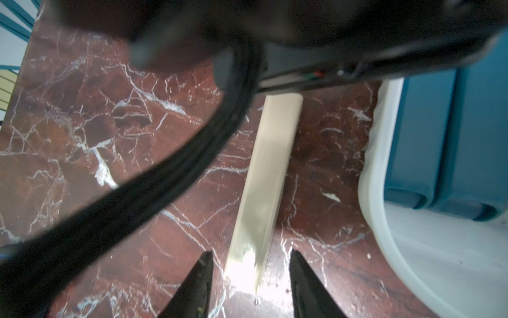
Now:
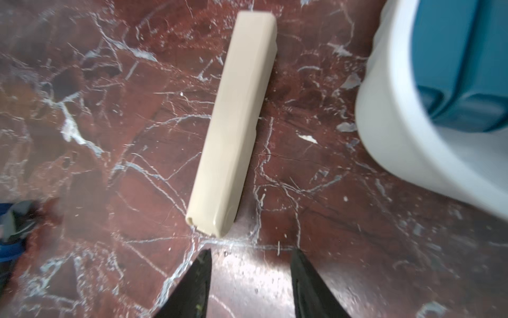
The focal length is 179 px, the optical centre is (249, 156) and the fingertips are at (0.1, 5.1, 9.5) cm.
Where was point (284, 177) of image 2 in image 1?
[309, 232]
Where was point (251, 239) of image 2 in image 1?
[279, 289]
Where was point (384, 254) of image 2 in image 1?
[407, 311]
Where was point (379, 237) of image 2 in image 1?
[401, 294]
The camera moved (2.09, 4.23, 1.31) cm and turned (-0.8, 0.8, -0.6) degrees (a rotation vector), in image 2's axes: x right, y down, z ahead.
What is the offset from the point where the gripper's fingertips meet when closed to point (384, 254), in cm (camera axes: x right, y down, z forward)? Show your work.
In image 1: (407, 311)
Lens distortion: small
With the camera's turn undone = (407, 311) rotated by (0.8, -0.8, 0.6) degrees = (399, 306)
Shift in y = 306 - 254 = 52 px
Pixels from centre = 306 - 156 = 150 px
Depth = (focal length * move down - pixels from centre * move ahead) / shift = (179 * 4.23 - 150 * 1.31) / 52 = (757.17 - 196.5) / 52 = 560.67 / 52 = 10.8 cm
Right of the camera ≈ 8.2 cm
Down from the camera ≈ 5.5 cm
Offset = (right, down, depth) - fingertips = (8.2, 5.5, 10.8) - (0.1, 5.1, 9.5) = (8.1, 0.4, 1.3) cm
Between the fingers? no
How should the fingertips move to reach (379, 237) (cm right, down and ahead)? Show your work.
In image 1: (401, 294)
Lens distortion: small, but non-square pixels can throw off triangulation
Depth ≈ 11.9 cm
Right of the camera ≈ 8.6 cm
Down from the camera ≈ 5.0 cm
Offset = (right, down, depth) - fingertips = (8.6, 5.0, 11.9) - (0.1, 5.1, 9.5) = (8.5, -0.1, 2.4) cm
Between the fingers? no
